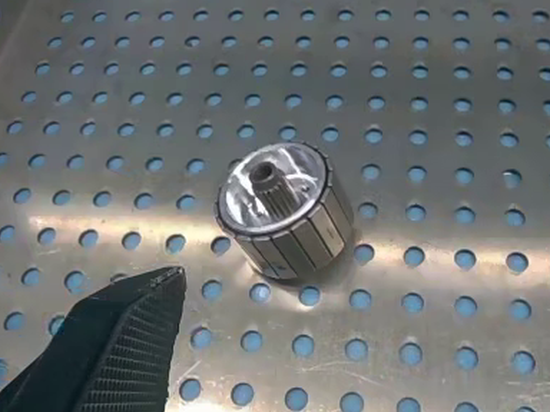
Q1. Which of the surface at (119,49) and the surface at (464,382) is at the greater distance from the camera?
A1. Comparing the surface at (464,382) and the surface at (119,49), the more distant object is the surface at (119,49).

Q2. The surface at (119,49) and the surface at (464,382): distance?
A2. Going straight from the surface at (119,49) to the surface at (464,382) covers 19.8 cm.

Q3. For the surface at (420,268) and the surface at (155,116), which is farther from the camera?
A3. Between the surface at (420,268) and the surface at (155,116), the more distant from the lens is the surface at (155,116).

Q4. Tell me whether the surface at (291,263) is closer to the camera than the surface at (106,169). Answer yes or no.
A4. yes

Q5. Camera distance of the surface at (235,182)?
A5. The z-distance from the camera to the surface at (235,182) is 18.4 cm.

